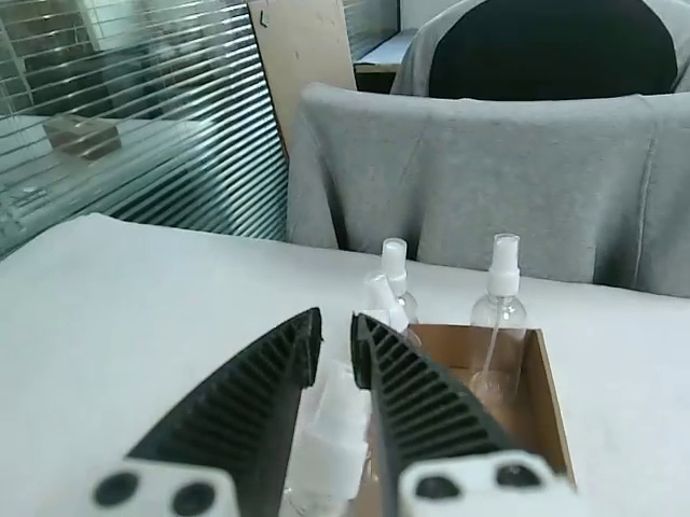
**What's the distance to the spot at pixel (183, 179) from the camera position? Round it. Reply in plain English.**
Relative to the camera, the spot at pixel (183, 179) sits at a depth of 110 cm.

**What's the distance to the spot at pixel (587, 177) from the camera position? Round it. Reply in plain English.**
Relative to the camera, the spot at pixel (587, 177) sits at a depth of 45 cm.

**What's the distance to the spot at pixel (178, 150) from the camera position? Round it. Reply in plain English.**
Relative to the camera, the spot at pixel (178, 150) sits at a depth of 108 cm.

